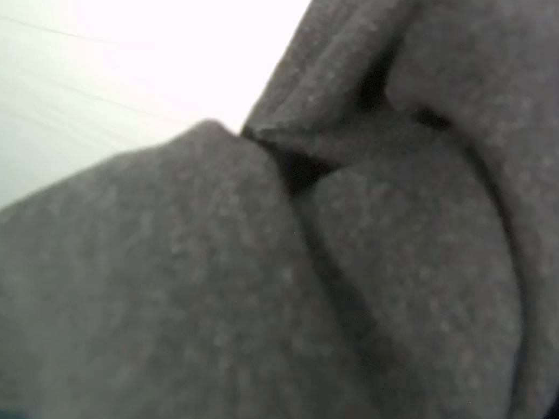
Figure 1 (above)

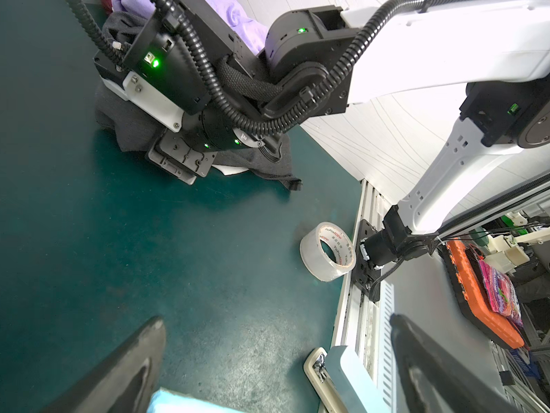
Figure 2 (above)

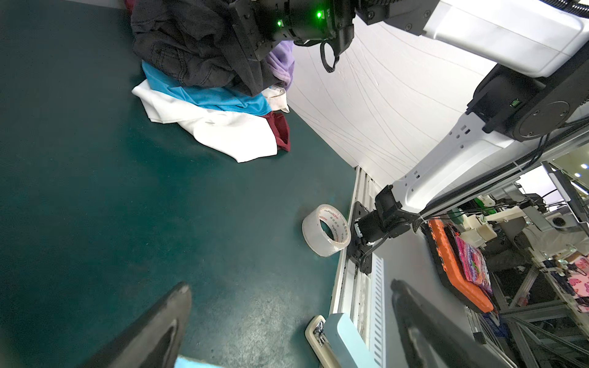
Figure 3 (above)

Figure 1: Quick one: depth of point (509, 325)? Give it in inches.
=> From the look of it, point (509, 325) is 2.3 in from the camera.
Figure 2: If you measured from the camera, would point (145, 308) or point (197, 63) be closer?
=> When point (145, 308) and point (197, 63) are compared by distance to the camera, the closer is point (197, 63).
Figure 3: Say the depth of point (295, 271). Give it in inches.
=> The depth of point (295, 271) is 14.6 in.
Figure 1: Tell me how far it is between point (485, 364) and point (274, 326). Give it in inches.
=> The vector from point (485, 364) to point (274, 326) has a length of 1.4 in.
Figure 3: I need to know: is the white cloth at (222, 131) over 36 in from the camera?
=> No.
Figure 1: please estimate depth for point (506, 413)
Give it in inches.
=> The picture puts point (506, 413) at a depth of 2.4 in.
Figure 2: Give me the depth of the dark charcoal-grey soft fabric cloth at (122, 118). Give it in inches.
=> Measured from the camera, the dark charcoal-grey soft fabric cloth at (122, 118) is 11.7 in away.
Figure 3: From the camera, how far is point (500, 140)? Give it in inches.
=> The distance between the camera and point (500, 140) comes out to 12.8 in.
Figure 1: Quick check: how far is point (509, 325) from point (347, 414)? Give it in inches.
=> As the crow flies, point (509, 325) to point (347, 414) is 1.2 in.
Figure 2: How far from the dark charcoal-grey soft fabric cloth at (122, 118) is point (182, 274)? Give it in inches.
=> The 3D distance between point (182, 274) and the dark charcoal-grey soft fabric cloth at (122, 118) comes to 7.9 in.
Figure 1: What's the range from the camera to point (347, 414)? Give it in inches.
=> Point (347, 414) appears at a camera distance of 2.5 in.
